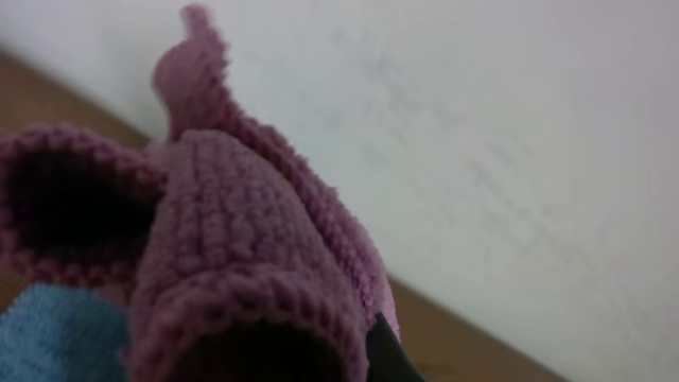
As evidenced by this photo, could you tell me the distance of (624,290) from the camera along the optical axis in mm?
388

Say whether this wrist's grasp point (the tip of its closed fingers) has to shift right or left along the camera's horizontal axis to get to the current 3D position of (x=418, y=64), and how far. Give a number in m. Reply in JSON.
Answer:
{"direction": "right", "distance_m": 0.056}

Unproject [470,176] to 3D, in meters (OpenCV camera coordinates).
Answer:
(0.115, -0.014, 0.310)

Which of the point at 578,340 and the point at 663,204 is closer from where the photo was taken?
the point at 663,204

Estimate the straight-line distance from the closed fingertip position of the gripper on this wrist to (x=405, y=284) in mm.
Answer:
342

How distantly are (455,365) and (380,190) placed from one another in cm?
24.2

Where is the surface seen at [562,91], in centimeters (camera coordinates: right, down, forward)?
(16.0, -7.3, 24.7)

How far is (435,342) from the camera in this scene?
1.330 ft

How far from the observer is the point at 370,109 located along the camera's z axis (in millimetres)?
278

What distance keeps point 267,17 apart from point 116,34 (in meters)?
0.122

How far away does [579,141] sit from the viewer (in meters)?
0.272

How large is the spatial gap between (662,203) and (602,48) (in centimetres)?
17.1

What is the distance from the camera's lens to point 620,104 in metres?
0.248

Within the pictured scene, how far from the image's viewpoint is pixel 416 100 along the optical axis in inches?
10.52

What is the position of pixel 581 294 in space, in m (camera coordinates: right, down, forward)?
(0.284, 0.122, 0.405)

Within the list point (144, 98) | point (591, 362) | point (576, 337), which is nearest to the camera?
point (144, 98)

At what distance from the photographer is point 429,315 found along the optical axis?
0.420 m

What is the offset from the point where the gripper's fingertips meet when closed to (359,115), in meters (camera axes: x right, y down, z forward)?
(0.015, -0.097, 0.187)

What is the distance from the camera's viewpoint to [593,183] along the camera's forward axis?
296 mm

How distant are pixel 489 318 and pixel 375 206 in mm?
257

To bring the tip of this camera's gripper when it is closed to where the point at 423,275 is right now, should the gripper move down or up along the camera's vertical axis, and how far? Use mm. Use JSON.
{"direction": "down", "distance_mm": 67}

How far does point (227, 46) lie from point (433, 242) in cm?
27.5

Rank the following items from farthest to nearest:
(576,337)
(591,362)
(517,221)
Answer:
(591,362)
(576,337)
(517,221)

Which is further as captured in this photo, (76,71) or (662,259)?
(662,259)

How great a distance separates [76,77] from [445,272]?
40.6 cm

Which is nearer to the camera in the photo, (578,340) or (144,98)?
(144,98)

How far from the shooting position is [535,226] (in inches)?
13.41
